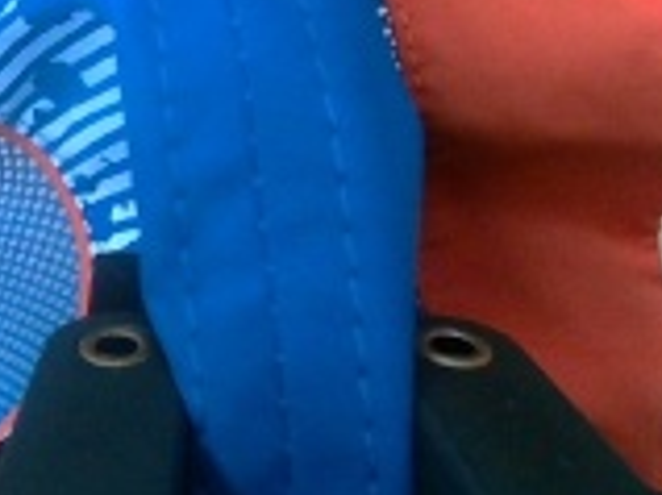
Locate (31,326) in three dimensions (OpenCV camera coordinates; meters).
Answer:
(-0.039, 0.011, 0.115)

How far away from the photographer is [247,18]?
8.1 centimetres

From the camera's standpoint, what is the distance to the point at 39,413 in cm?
6.7

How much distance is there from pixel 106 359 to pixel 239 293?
0.043 ft

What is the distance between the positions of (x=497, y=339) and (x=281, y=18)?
3.5cm

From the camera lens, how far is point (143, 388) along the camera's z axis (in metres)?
0.07

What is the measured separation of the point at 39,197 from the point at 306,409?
5.6cm

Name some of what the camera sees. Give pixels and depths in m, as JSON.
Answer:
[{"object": "cap", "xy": [260, 85], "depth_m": 0.079}]

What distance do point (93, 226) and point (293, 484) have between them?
47mm

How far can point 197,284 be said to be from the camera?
0.07 m

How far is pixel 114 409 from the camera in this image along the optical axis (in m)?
0.07

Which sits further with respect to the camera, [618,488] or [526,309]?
[526,309]

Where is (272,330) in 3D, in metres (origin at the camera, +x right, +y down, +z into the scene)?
(-0.005, 0.007, 0.074)

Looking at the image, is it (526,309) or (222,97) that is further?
(526,309)

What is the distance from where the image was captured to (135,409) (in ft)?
0.23

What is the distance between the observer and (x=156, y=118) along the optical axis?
0.255ft

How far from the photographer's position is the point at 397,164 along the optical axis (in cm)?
8.2
